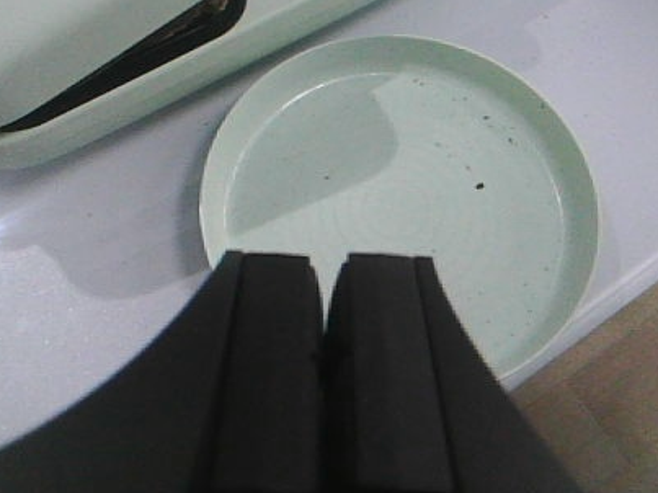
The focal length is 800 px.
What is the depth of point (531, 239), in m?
0.379
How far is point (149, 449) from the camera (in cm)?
7.1
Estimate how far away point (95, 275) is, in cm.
37.1
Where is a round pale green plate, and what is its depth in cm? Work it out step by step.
Location: (402, 146)
Edge pixels: (230, 112), (594, 256)
Span in pixels = sqrt((594 - 230)^2 + (256 - 112)^2) = 391 px
Actual span: about 18.3 cm
Distance from the camera = focal length * actual span / span in pixels = 800 * 18.3 / 391 = 37.4 cm
